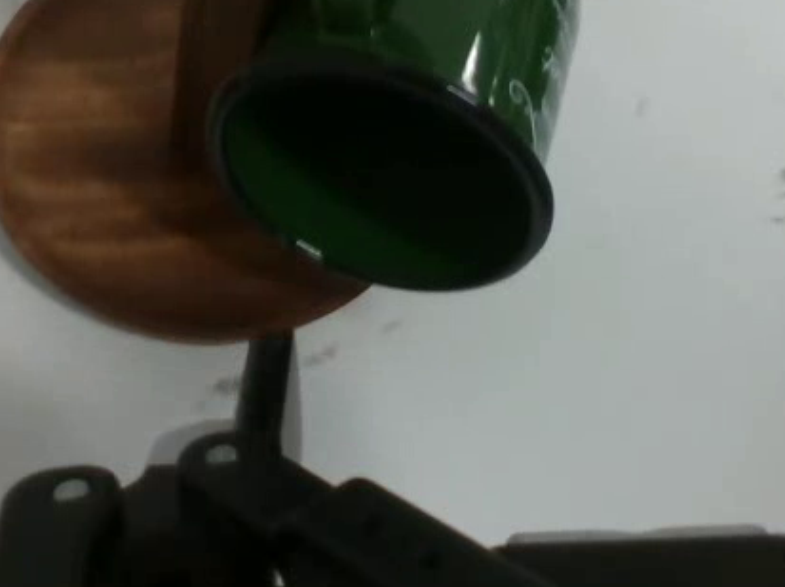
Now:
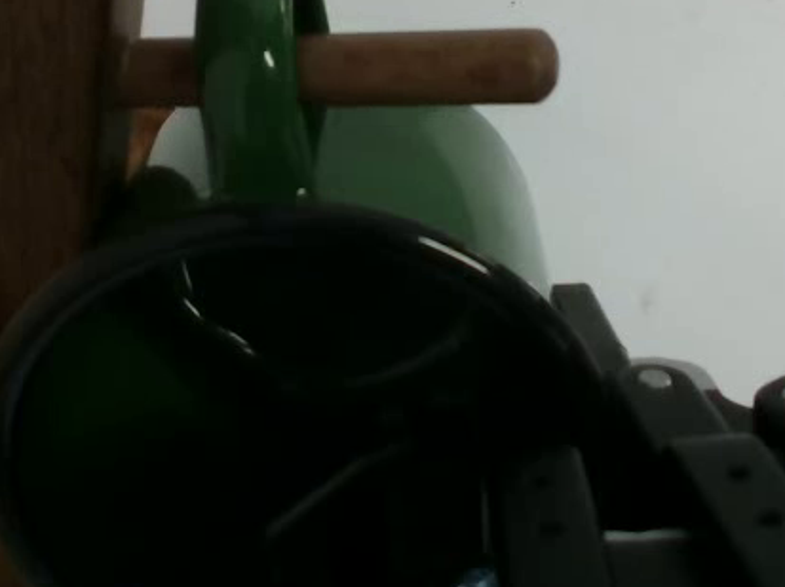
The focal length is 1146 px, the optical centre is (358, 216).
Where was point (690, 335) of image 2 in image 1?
[675, 129]
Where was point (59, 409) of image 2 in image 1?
[252, 97]
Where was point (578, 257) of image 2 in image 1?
[590, 69]
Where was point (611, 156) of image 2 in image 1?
out of view
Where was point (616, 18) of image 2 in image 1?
out of view
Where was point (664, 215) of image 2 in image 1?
[660, 40]
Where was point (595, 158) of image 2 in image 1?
out of view
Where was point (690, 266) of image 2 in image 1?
[679, 79]
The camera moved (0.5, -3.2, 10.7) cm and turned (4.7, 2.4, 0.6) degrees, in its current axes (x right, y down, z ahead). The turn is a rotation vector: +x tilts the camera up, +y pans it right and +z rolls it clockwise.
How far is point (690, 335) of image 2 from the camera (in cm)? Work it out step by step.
Match in image 1: (675, 129)
Lens distortion: small
Without the rotation = (675, 129) rotated by (-4.7, -2.4, -0.6) degrees = (623, 221)
Disparity in y = 221 - 335 = -114 px
Pixels from centre = 221 - 216 = 5 px
Depth = (focal length * move down - pixels from centre * move ahead) / disparity = (1146 * (-3.2) - 5 * 10.7) / (-114) = (-3667.2 - 53.5) / (-114) = -3720.7 / (-114) = 32.6 cm
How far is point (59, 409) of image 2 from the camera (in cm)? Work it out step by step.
Match in image 1: (252, 97)
Lens distortion: small
Without the rotation = (252, 97) rotated by (-4.7, -2.4, -0.6) degrees = (203, 192)
Disparity in y = 192 - 409 = -217 px
Pixels from centre = 192 - 216 = -24 px
Depth = (focal length * move down - pixels from centre * move ahead) / disparity = (1146 * (-3.2) - (-24) * 10.7) / (-217) = (-3667.2 - (-256.8)) / (-217) = -3410.4 / (-217) = 15.7 cm
